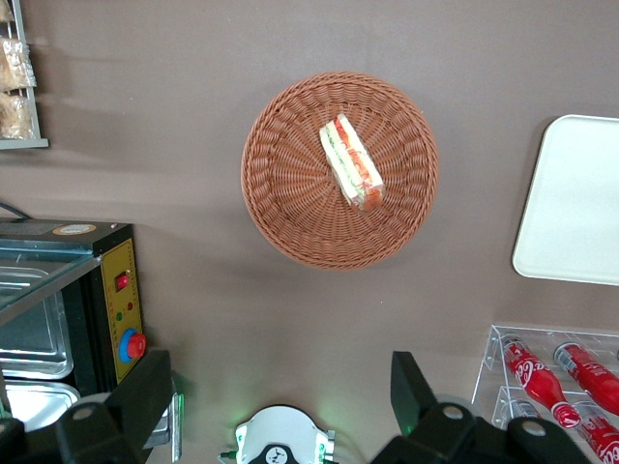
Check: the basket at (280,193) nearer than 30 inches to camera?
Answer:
yes
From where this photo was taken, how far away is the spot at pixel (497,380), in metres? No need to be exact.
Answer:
Measured from the camera, the spot at pixel (497,380) is 0.71 metres away.
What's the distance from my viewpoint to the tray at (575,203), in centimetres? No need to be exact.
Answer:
The depth of the tray at (575,203) is 61 centimetres.
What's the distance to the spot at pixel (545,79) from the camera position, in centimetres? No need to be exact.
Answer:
In camera coordinates, the spot at pixel (545,79) has a depth of 56 centimetres.
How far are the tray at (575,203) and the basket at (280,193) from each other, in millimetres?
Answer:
The tray at (575,203) and the basket at (280,193) sit about 480 millimetres from each other.
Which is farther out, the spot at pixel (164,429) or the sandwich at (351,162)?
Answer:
Of the spot at pixel (164,429) and the sandwich at (351,162), the one with the larger depth is the spot at pixel (164,429).
